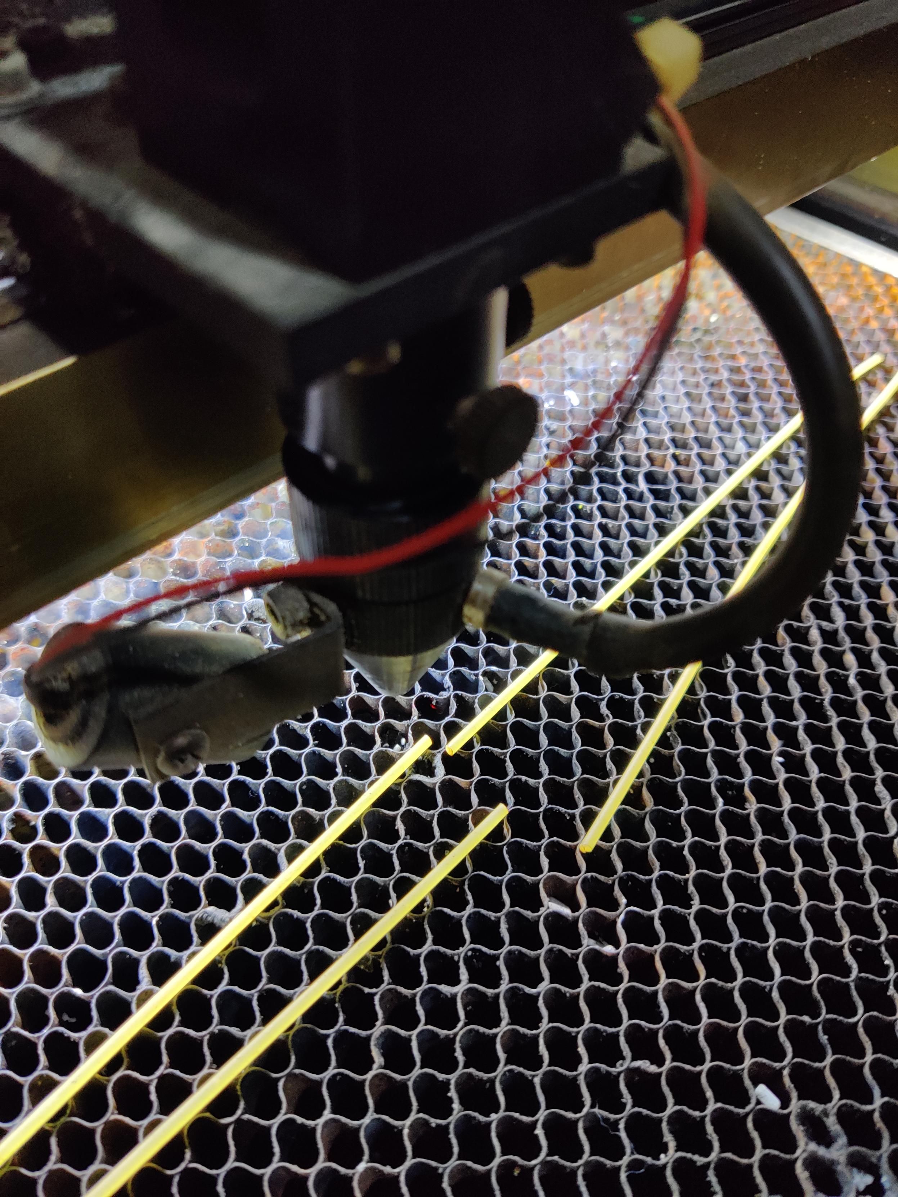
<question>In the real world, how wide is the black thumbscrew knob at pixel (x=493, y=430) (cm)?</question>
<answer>1.3 centimeters</answer>
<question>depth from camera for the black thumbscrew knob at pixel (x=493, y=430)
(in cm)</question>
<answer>About 17.6 centimeters from the camera.</answer>
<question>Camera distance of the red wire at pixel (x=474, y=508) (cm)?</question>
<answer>Close to 19.7 centimeters.</answer>
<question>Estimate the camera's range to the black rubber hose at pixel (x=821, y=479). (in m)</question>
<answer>Maybe 0.181 meters.</answer>
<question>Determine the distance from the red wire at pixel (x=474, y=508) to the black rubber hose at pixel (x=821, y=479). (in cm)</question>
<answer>I get 5.8 centimeters.</answer>
